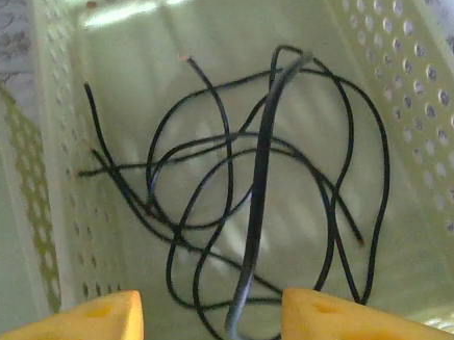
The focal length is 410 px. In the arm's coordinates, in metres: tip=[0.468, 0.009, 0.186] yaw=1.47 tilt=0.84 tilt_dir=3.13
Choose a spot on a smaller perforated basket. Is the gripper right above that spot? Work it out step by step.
Smaller perforated basket: pixel (413, 114)
Going straight down, the gripper lands at: (238, 318)
Offset right in the image ~ 0.110 m
Offset up in the image ~ 0.109 m
Image right, in the arm's axes = (cos(yaw), sin(yaw)) = (cos(1.47), sin(1.47)) = (0.101, 0.995)
Image up, in the arm's axes = (-sin(yaw), cos(yaw)) = (-0.995, 0.101)
Move = offset right * image right + offset up * image up = 0.110 * (0.101, 0.995) + 0.109 * (-0.995, 0.101) = (-0.097, 0.120) m
Goal = tip + move = (0.468, 0.009) + (-0.097, 0.120) = (0.371, 0.129) m
Distance to move = sqrt((-0.097)**2 + 0.120**2) = 0.154 m
Lined up (within 0.02 m)? 0.154 >= 0.02, so no
